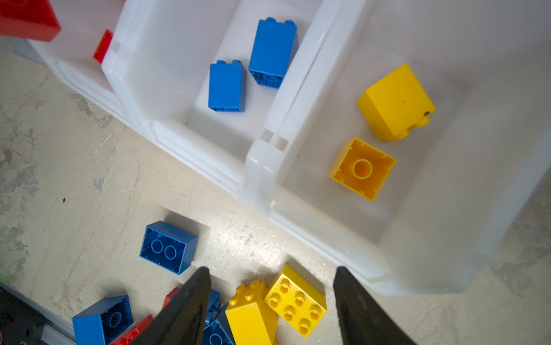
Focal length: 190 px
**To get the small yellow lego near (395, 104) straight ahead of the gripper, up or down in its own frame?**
up

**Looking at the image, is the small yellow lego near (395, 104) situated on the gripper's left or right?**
right

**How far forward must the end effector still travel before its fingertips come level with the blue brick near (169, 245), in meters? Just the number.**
0.081

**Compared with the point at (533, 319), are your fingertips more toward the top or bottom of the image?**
top

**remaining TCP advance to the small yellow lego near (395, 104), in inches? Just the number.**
3.2

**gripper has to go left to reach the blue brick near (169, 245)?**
yes

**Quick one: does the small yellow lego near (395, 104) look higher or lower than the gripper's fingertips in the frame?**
higher

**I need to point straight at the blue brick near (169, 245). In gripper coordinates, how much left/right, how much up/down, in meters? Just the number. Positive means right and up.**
(-0.101, -0.062)

